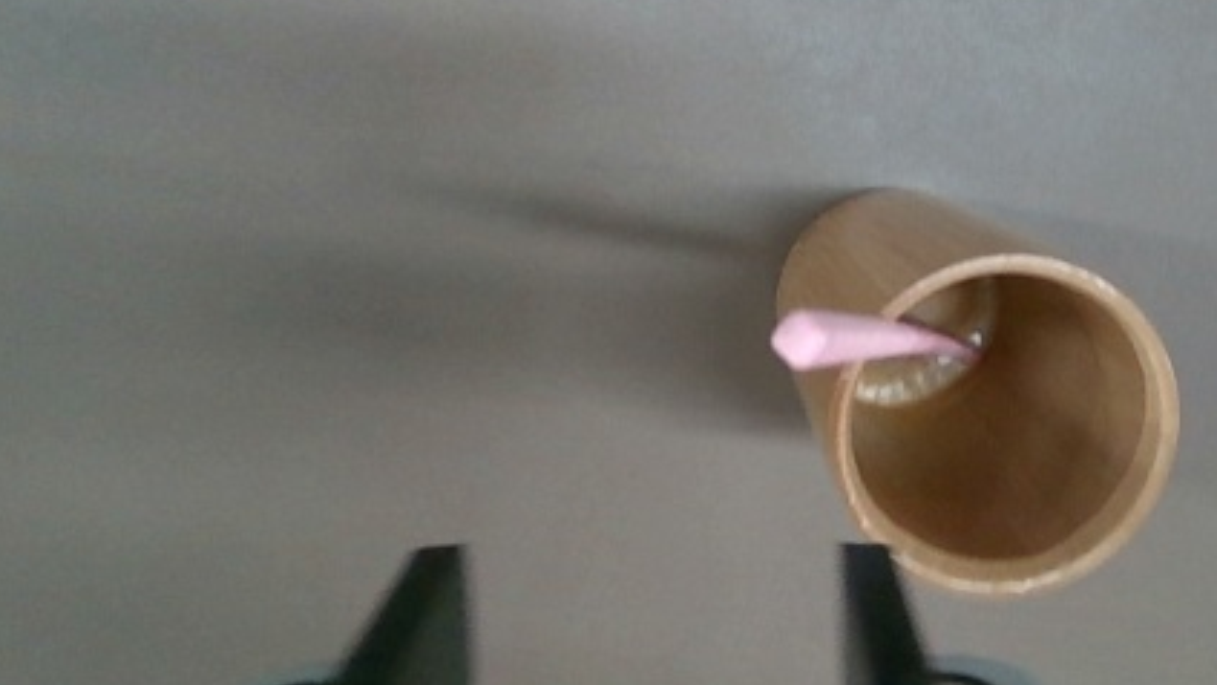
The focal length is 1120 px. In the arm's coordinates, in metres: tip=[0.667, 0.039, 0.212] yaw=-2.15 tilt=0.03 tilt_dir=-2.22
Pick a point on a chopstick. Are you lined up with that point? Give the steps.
Chopstick: pixel (858, 343)
Where the gripper would land: (666, 299)
Gap right in the picture ~ 0.046 m
Gap up in the picture ~ 0.014 m, ignoring height (the point only appears below the landing spot because of the viewpoint)
Picture right, in the arm's axes = (cos(yaw), sin(yaw)) = (cos(-2.15), sin(-2.15)) = (-0.547, -0.837)
Picture up, in the arm's axes = (-sin(yaw), cos(yaw)) = (0.837, -0.547)
Move = gap right * picture right + gap up * picture up = 0.046 * (-0.547, -0.837) + 0.014 * (0.837, -0.547) = (-0.013, -0.046) m
Goal = tip + move = (0.667, 0.039) + (-0.013, -0.046) = (0.654, -0.007) m
Length of the move = sqrt((-0.013)**2 + (-0.046)**2) = 0.048 m
Lined up (within 0.02 m)? 0.048 >= 0.02, so no
